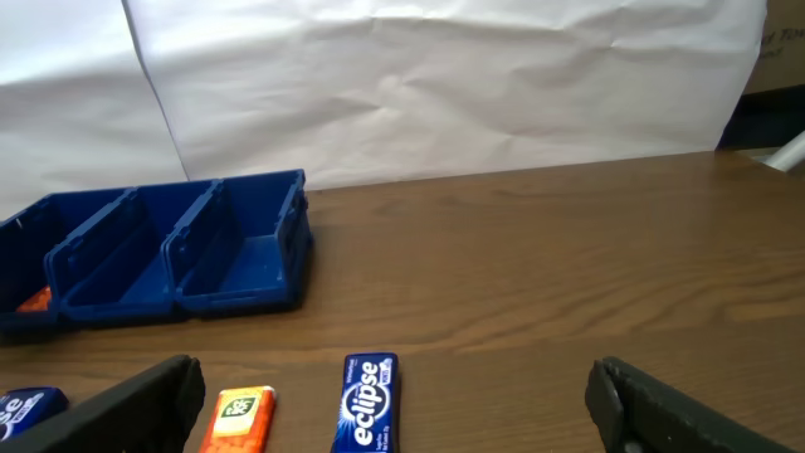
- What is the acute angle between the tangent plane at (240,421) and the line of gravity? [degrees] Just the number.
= 88
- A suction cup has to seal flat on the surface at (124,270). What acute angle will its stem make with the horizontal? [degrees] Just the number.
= 2
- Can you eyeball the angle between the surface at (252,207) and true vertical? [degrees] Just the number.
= 2
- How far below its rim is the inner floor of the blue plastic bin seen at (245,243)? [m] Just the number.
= 0.079
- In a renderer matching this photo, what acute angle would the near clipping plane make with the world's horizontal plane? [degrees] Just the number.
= 61
